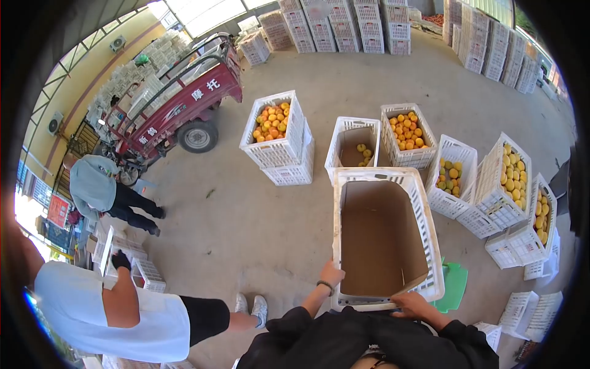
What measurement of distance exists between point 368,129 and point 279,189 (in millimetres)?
887

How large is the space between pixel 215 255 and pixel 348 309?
1494mm

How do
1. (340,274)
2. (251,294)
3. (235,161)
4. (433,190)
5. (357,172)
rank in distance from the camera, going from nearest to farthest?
(340,274) < (357,172) < (433,190) < (251,294) < (235,161)

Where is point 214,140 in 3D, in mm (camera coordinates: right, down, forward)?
(-973, -590, 2071)

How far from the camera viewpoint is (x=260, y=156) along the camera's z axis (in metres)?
1.262

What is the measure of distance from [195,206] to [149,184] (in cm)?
130.6

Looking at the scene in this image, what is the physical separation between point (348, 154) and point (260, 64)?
2.594m

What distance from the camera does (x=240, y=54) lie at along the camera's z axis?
3.037 metres

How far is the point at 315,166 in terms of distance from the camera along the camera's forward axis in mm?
1577

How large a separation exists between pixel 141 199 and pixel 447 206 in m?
3.022

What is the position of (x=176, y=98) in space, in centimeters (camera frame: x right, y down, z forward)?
(-118.7, -91.1, 143.6)

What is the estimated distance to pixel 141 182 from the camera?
2335 millimetres

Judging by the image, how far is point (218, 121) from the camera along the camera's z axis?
6.601 feet

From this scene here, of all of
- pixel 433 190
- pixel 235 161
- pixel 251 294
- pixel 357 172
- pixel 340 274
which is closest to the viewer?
pixel 340 274

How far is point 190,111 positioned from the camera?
1.586 metres

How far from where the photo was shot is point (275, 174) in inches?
58.05

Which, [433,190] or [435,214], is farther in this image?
[435,214]

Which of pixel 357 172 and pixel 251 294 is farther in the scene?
pixel 251 294

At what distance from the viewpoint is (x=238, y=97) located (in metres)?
1.618

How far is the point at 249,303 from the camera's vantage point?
1207 mm

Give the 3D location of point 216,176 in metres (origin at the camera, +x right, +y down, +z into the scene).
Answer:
(-0.872, -0.142, 1.936)

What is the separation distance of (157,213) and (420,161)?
2.782 metres

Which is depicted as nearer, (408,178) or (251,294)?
(408,178)
